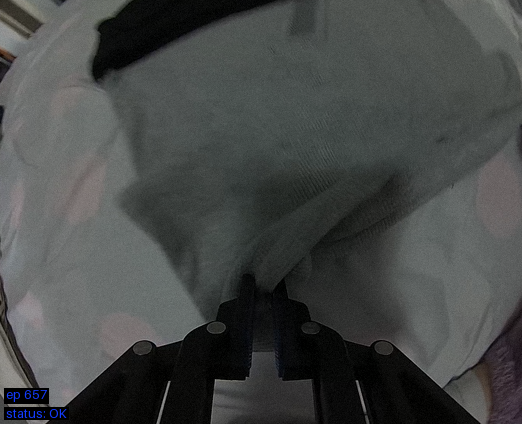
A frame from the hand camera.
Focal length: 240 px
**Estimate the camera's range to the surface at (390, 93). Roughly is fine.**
5 inches.

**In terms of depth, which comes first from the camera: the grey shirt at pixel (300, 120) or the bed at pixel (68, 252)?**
The grey shirt.

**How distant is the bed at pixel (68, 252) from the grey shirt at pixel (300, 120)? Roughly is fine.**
9 inches.

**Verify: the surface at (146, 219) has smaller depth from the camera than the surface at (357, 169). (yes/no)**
No.

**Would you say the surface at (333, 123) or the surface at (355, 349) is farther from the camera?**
The surface at (333, 123).

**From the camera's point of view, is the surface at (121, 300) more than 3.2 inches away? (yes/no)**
Yes.

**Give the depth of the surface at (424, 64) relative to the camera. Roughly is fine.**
5 inches.

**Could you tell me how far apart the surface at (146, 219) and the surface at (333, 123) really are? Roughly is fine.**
5 inches.

